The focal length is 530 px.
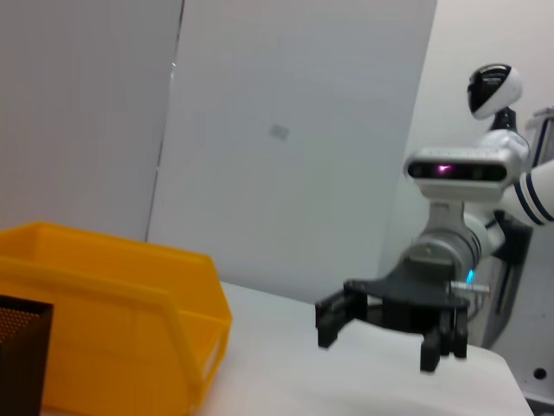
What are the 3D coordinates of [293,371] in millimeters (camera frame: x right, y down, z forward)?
(24, 179, 588)

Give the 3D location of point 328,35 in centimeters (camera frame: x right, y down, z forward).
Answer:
(9.2, -28.2, 85.3)

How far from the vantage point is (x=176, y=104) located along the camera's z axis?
90.3 cm

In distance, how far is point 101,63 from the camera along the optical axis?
0.699 meters

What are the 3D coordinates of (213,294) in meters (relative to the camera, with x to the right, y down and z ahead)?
(-0.058, 0.084, 0.529)

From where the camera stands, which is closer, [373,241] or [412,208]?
[373,241]

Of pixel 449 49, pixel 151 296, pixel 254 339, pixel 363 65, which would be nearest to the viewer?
pixel 151 296

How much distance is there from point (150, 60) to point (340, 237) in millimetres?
414

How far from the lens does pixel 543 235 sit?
1.777m

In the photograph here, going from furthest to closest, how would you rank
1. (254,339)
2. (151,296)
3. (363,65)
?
(363,65) > (254,339) > (151,296)

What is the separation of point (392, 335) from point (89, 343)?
47.3cm

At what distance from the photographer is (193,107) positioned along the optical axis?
899 millimetres

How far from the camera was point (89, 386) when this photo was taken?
16.56 inches

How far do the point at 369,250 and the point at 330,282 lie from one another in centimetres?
8.5

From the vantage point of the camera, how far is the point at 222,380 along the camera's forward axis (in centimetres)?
53.5

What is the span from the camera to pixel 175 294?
1.740 feet

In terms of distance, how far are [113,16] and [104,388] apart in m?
0.496

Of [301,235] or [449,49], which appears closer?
[301,235]

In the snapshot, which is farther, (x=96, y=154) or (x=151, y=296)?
(x=96, y=154)

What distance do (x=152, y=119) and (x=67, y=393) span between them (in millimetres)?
532

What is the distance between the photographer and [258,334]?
0.675m

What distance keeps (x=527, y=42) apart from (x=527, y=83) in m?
0.170

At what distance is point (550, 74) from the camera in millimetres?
2213
